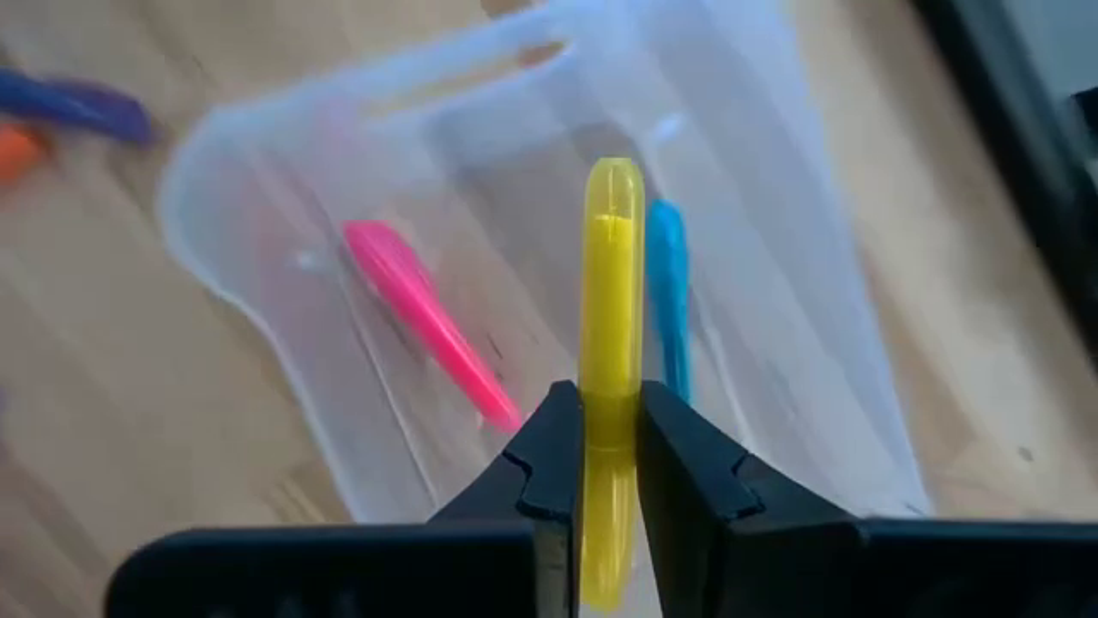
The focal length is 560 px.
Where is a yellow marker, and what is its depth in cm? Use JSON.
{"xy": [611, 320], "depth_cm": 9.8}
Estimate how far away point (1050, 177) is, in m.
0.211
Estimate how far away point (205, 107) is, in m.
0.178
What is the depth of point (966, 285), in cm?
22.0
